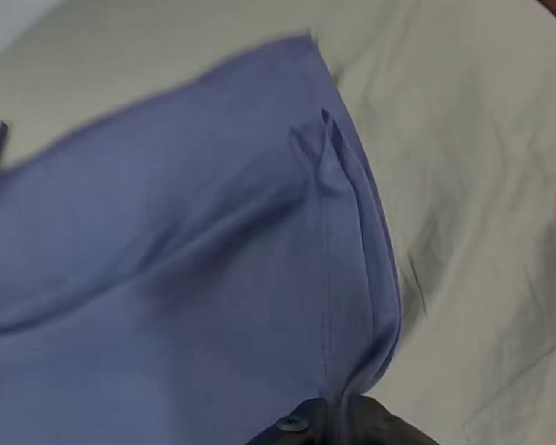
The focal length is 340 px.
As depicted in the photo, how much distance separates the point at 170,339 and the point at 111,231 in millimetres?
94

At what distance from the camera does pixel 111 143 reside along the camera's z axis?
0.883 ft

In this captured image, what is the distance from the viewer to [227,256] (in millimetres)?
198

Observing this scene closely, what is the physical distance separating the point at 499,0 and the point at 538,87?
14.3 centimetres

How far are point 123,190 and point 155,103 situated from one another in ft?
0.285

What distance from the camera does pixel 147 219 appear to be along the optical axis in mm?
224

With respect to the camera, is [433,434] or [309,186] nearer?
[433,434]

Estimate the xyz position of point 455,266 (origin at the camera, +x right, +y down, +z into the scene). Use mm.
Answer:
(95, 23, 163)

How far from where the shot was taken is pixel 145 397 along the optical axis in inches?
7.09

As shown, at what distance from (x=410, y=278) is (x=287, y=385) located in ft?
0.286

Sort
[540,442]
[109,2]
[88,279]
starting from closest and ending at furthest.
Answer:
[540,442] → [88,279] → [109,2]

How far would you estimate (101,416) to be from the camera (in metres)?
0.183

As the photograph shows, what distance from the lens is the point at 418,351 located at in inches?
5.98

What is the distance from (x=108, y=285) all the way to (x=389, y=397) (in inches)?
7.53

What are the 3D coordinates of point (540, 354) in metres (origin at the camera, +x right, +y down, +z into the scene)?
(0.136, 0.068, 0.130)

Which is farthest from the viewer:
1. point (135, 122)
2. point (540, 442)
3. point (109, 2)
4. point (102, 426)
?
point (109, 2)

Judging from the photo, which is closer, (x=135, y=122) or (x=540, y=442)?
(x=540, y=442)

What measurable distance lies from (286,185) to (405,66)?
13.5 centimetres

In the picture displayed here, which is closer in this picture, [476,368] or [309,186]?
[476,368]

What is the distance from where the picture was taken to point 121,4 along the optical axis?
0.446m

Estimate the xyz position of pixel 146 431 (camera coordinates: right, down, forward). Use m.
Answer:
(-0.088, 0.123, 0.173)

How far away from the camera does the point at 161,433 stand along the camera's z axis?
0.170 meters

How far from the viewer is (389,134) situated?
0.676 feet
